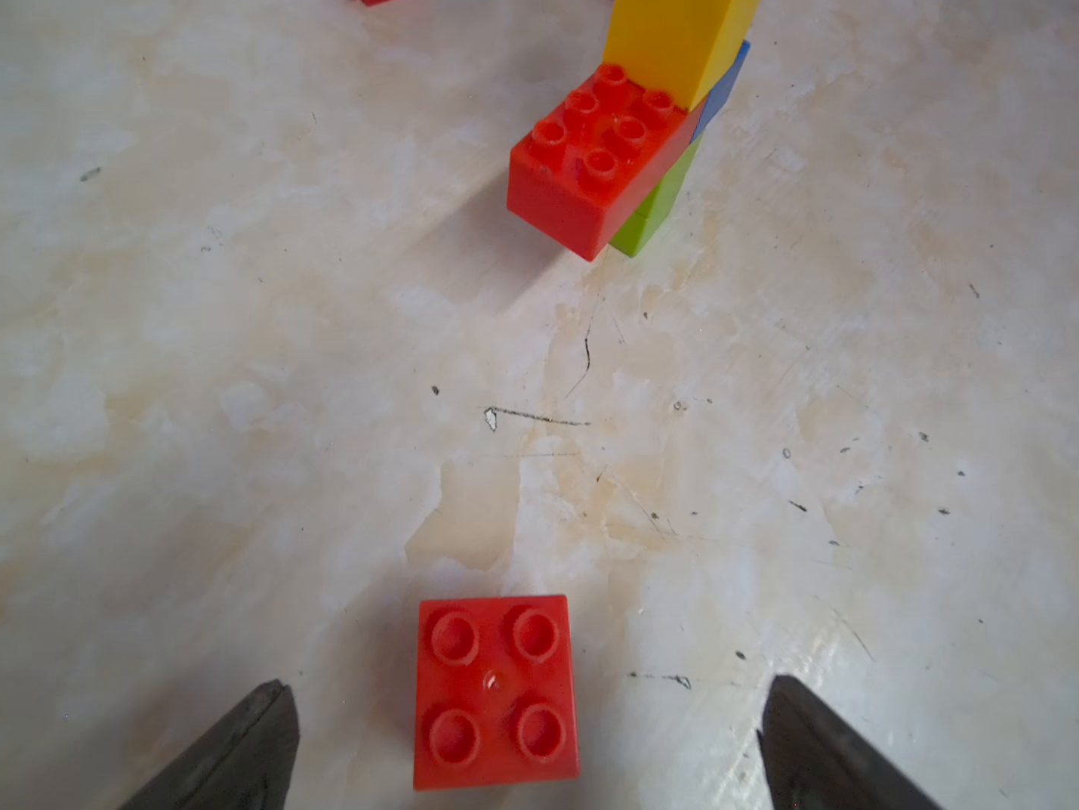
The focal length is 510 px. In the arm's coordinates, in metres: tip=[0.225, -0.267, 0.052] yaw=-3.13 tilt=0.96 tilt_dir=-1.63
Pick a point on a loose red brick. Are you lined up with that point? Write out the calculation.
Loose red brick: pixel (496, 692)
Spot straight below the gripper: (518, 711)
Error right in the picture ≈ -0.004 m
Error up in the picture ≈ 0.003 m
Picture right, in the arm's axes = (cos(yaw), sin(yaw)) = (cos(-3.13), sin(-3.13)) = (-1.000, -0.012)
Picture up, in the arm's axes = (-sin(yaw), cos(yaw)) = (0.012, -1.000)
Move = error right · picture right + error up · picture up = -0.004 · (-1.000, -0.012) + 0.003 · (0.012, -1.000) = (0.004, -0.003) m
Target = tip + move = (0.225, -0.267) + (0.004, -0.003) = (0.229, -0.270) m
Distance to move = √(0.004² + (-0.003)²) = 0.005 m
Lined up (within 0.02 m)? 0.005 < 0.02, so yes
